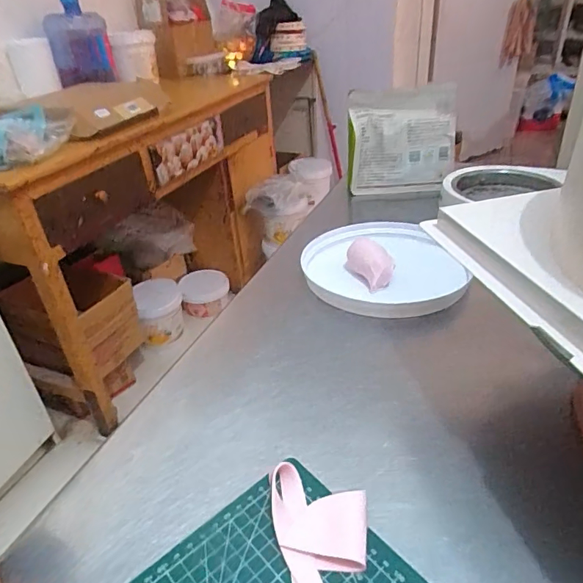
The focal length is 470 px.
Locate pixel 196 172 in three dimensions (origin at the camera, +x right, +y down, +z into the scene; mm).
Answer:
(-315, -395, 1563)

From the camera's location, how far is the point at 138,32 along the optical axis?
1595mm

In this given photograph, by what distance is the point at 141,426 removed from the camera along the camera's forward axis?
0.410m

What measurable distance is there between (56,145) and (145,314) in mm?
751

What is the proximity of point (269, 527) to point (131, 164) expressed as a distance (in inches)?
45.56

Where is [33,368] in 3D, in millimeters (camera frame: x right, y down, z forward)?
(-733, 218, 1340)

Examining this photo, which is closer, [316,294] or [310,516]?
[310,516]

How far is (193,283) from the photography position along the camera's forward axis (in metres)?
1.891

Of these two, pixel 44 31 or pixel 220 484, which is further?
pixel 44 31

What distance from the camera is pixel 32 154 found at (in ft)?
3.326

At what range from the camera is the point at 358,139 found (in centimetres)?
81.0

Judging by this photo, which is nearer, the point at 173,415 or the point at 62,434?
the point at 173,415

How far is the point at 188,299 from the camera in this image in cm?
186.1

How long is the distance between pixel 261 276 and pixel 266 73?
1479 mm

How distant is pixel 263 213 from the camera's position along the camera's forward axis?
187.7 cm

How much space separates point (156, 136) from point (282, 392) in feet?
3.576

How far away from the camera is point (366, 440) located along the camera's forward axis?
380 millimetres

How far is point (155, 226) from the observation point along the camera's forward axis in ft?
5.916

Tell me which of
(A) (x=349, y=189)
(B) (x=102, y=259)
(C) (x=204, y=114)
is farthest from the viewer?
(B) (x=102, y=259)

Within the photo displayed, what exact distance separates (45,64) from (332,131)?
1364 mm

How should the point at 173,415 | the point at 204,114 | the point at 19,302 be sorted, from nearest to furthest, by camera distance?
the point at 173,415 < the point at 19,302 < the point at 204,114

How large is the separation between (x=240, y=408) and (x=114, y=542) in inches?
5.54

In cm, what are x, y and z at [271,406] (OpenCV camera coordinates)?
(-1.8, 10.2, 41.9)
